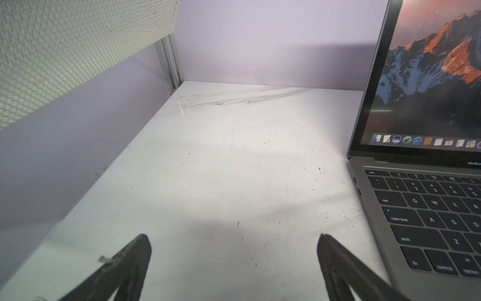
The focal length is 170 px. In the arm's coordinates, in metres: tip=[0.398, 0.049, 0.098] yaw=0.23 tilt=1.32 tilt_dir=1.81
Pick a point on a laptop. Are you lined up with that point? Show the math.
Laptop: pixel (414, 152)
Where the gripper would land if it went straight down: (241, 283)
Gap right in the picture ≈ 0.224 m
Gap up in the picture ≈ 0.117 m
Picture right, in the arm's axes = (cos(yaw), sin(yaw)) = (cos(0.23), sin(0.23)) = (0.974, 0.228)
Picture up, in the arm's axes = (-sin(yaw), cos(yaw)) = (-0.228, 0.974)
Move = gap right · picture right + gap up · picture up = 0.224 · (0.974, 0.228) + 0.117 · (-0.228, 0.974) = (0.192, 0.165) m
Goal = tip + move = (0.398, 0.049) + (0.192, 0.165) = (0.590, 0.214) m
Distance to move = √(0.192² + 0.165²) = 0.253 m
Lined up (within 0.02 m)? 0.253 ≥ 0.02, so no
